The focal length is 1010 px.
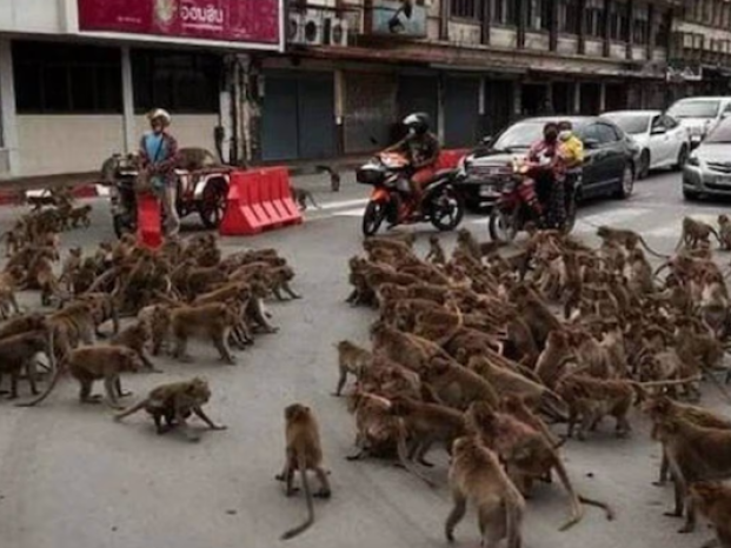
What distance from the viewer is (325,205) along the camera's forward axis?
64.6ft

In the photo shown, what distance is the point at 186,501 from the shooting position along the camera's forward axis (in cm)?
549

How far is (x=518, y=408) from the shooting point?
5614 mm

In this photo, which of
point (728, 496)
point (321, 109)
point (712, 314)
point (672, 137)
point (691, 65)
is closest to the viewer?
point (728, 496)

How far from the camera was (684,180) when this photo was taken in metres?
20.1

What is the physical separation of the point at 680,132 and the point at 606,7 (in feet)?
97.9

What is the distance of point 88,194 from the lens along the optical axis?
21009 millimetres

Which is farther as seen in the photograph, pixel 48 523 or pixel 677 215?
pixel 677 215

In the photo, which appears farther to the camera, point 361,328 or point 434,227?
point 434,227

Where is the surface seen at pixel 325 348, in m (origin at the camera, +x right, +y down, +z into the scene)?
(-0.35, 0.66, 8.90)

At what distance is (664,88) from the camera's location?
201 feet

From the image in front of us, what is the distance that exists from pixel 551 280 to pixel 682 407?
5.03 metres

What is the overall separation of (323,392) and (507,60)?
36566mm

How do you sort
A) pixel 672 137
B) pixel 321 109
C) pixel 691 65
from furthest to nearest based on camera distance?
pixel 691 65 > pixel 321 109 > pixel 672 137

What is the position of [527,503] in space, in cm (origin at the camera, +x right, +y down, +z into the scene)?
(87, 124, 545)

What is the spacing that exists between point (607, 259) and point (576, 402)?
4.65 m

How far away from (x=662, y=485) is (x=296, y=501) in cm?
211

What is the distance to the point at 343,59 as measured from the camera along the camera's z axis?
104ft

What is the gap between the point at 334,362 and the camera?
333 inches

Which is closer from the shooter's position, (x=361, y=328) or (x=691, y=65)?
(x=361, y=328)

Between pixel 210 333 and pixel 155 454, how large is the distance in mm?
2082

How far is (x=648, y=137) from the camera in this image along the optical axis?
24800 mm

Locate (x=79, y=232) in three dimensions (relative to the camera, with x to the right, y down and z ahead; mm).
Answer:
(-4460, -652, 15703)
